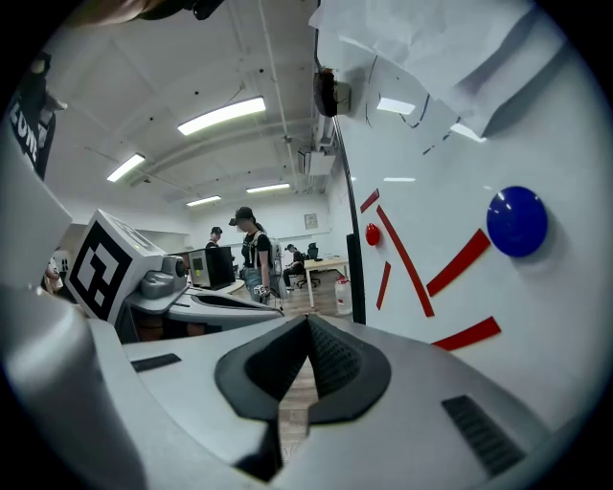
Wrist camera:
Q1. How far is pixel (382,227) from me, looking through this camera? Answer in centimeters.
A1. About 16.0 cm.

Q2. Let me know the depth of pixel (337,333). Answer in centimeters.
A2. About 7.4 cm.

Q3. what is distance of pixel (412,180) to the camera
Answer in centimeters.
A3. About 9.8 cm.

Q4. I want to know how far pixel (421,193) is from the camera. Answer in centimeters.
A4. About 9.0 cm.

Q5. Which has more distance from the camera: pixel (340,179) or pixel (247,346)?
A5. Pixel (340,179).

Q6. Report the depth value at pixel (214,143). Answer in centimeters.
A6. About 224.6 cm.

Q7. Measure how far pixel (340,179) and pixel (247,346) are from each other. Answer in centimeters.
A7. About 361.2 cm.

